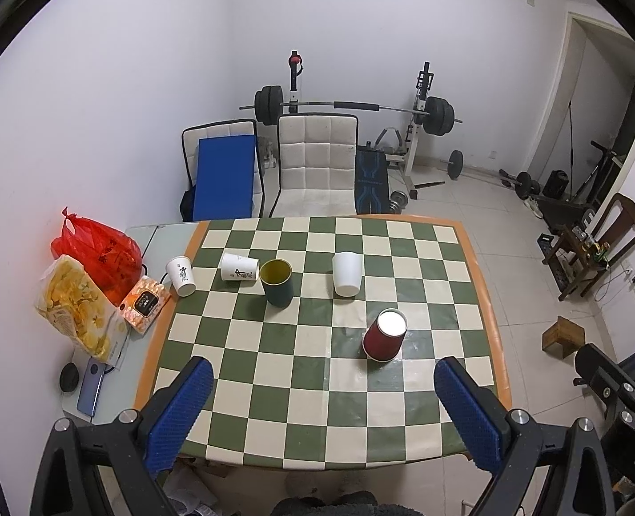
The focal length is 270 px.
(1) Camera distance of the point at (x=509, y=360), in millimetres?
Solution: Roughly 1209 millimetres from the viewpoint.
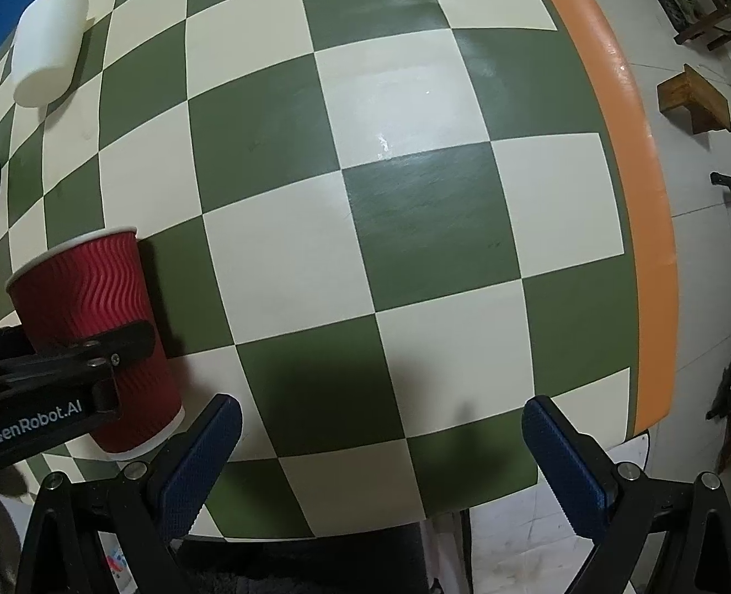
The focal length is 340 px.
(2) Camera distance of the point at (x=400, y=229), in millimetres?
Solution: Roughly 170 millimetres from the viewpoint.
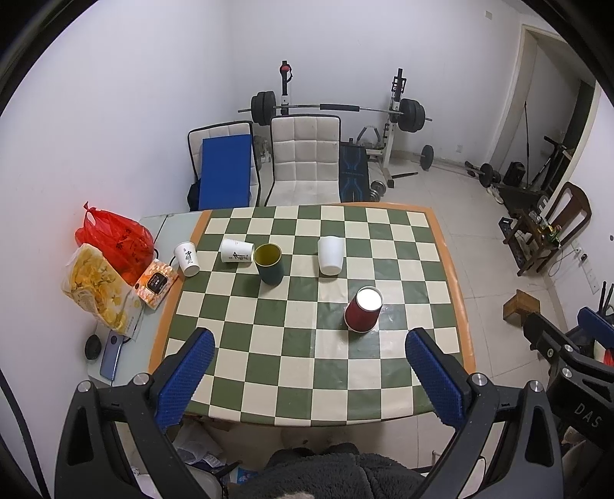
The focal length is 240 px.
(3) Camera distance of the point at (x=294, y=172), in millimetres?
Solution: Roughly 1368 millimetres from the viewpoint.
